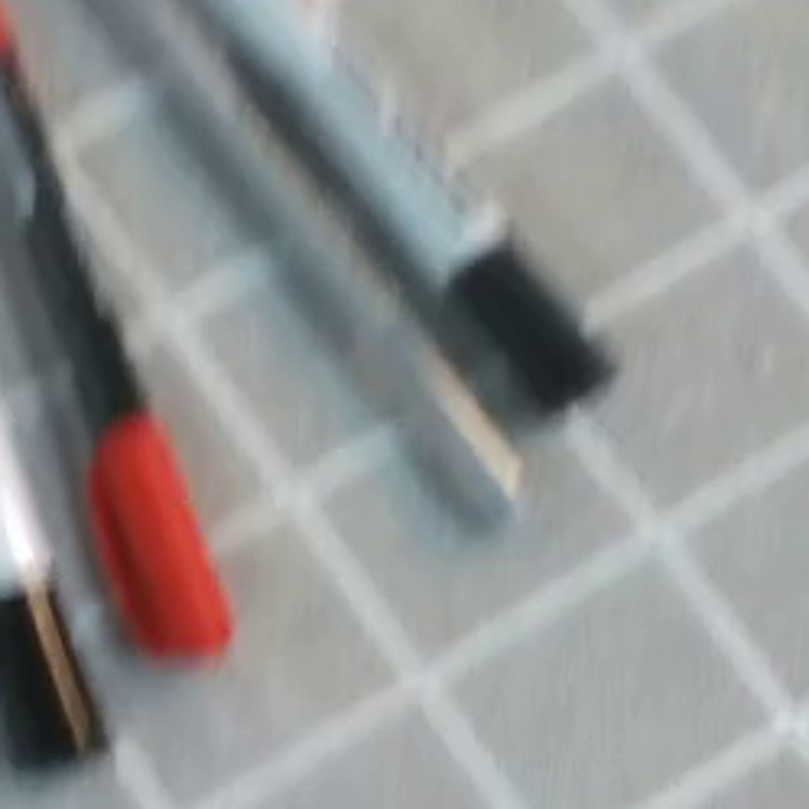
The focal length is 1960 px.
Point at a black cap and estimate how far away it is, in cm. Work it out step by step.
Position in the image: (24, 641)
Opposite edges: (11, 600), (66, 764)
Apparent span = √((66 - 11)² + (764 - 600)²) = 173 px
Actual span ≈ 2.7 cm
Depth = focal length · actual span / apparent span = 1960 · 2.7 / 173 = 30.6 cm
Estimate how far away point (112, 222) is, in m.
0.340
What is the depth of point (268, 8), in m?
0.336
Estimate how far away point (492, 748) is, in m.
0.320
